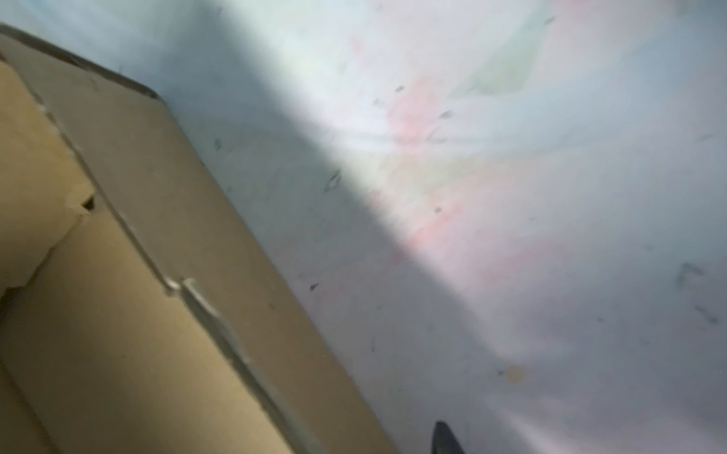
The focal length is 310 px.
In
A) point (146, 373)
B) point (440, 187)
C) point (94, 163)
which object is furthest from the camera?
point (146, 373)

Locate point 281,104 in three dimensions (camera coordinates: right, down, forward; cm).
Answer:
(-2.8, -4.0, 11.7)

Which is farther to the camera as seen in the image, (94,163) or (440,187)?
(440,187)

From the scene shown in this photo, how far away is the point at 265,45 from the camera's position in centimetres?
11.7

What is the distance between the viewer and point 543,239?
0.310 feet

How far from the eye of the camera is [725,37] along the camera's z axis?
8.3 cm

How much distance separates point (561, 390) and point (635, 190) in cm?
6.1

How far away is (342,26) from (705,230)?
121 mm

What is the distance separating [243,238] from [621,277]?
0.12 metres

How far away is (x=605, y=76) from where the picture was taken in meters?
0.09

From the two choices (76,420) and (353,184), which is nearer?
(353,184)

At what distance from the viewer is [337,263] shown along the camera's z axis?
0.11 metres

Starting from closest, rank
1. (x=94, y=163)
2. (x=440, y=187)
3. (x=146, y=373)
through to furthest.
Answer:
(x=94, y=163), (x=440, y=187), (x=146, y=373)

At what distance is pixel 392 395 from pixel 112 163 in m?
0.11

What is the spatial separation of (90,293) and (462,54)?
17.2 centimetres

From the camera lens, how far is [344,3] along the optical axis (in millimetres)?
110

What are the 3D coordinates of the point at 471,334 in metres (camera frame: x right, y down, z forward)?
(0.036, 0.034, 0.101)

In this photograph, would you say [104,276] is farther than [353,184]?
Yes

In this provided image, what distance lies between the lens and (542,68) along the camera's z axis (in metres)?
0.09

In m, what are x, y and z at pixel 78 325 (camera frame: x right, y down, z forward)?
(-0.127, 0.042, 0.142)

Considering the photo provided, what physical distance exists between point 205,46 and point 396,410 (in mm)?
142

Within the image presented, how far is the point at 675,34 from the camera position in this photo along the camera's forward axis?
0.09 m

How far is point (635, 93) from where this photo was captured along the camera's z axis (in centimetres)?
8.8
